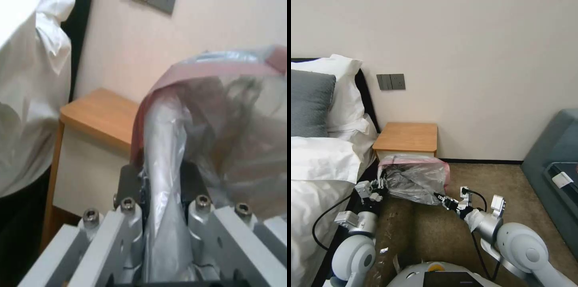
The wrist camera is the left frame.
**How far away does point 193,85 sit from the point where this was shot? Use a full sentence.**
Point 193,85 appears at a camera distance of 128 mm.

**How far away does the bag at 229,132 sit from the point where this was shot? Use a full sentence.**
The bag at 229,132 appears at a camera distance of 154 mm.

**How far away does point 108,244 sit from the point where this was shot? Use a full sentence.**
Point 108,244 appears at a camera distance of 74 mm.

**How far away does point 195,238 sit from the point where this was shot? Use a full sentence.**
Point 195,238 appears at a camera distance of 92 mm.

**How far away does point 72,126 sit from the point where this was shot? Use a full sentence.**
Point 72,126 appears at a camera distance of 376 mm.

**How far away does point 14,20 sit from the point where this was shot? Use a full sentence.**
Point 14,20 appears at a camera distance of 90 mm.

